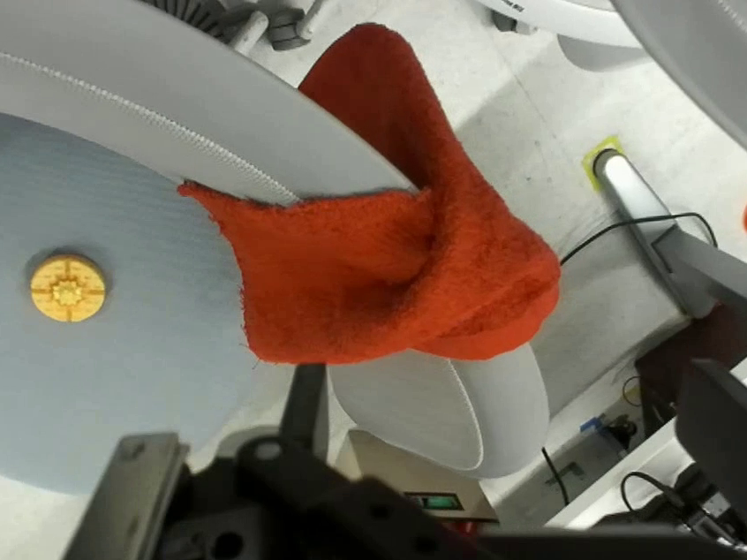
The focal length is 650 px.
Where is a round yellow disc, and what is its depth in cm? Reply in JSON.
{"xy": [67, 287], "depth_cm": 69.3}
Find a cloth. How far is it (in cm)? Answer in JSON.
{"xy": [392, 265], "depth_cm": 30.6}
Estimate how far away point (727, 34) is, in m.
0.22
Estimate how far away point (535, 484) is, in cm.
158.0
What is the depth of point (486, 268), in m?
0.29
